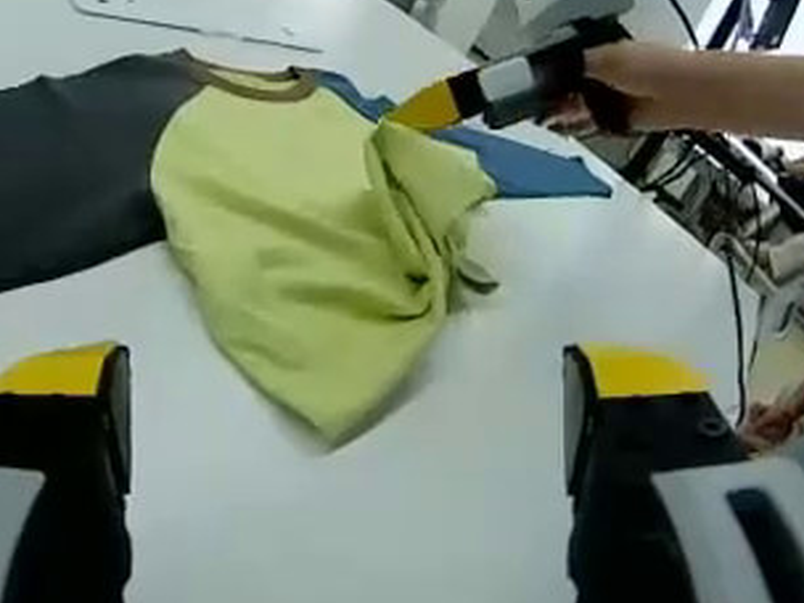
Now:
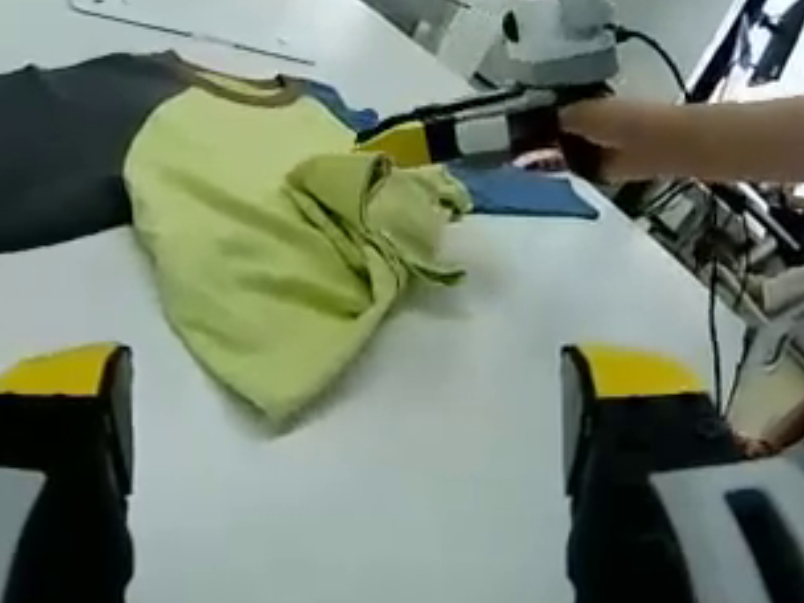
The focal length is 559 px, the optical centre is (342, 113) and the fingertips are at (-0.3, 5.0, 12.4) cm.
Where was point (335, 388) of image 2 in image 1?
[390, 400]
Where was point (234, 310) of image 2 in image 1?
[279, 325]
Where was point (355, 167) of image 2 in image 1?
[378, 164]
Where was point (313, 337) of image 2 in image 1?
[362, 346]
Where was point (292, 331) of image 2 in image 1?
[340, 342]
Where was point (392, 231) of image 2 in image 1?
[423, 222]
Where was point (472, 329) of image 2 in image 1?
[506, 320]
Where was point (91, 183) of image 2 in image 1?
[118, 200]
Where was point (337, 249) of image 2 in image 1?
[376, 251]
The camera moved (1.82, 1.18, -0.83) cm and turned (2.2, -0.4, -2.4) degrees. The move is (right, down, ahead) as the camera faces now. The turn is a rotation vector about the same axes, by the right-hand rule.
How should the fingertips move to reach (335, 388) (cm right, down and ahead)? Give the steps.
In image 1: (390, 400)
Lens distortion: too large to triangulate
Estimated depth: about 23.3 cm
Right of the camera: about -0.3 cm
Down from the camera: about 12.5 cm
From the fingertips = (right, down, depth) - fingertips = (-0.3, 12.5, 23.3) - (-0.3, 5.0, 12.4) = (0.0, 7.5, 10.9) cm
Between the fingers? no
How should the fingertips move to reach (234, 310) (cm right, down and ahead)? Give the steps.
In image 1: (279, 325)
Lens distortion: small
Corrected for the turn = (279, 325) rotated by (-2.2, 0.4, 2.4) degrees = (273, 347)
Disparity in x = 273 - 234 = 39 px
Pixels from centre = 273 - 342 = -69 px
Depth = (focal length * move right - pixels from centre * move ahead) / disparity = (559 * 1.82 - (-69) * (-0.83)) / 39 = (1017.38 - 57.27) / 39 = 960.11 / 39 = 24.6 cm
Right of the camera: about -5.1 cm
Down from the camera: about 9.2 cm
From the fingertips = (right, down, depth) - fingertips = (-5.1, 9.2, 24.6) - (-0.3, 5.0, 12.4) = (-4.8, 4.2, 12.2) cm
Between the fingers? no
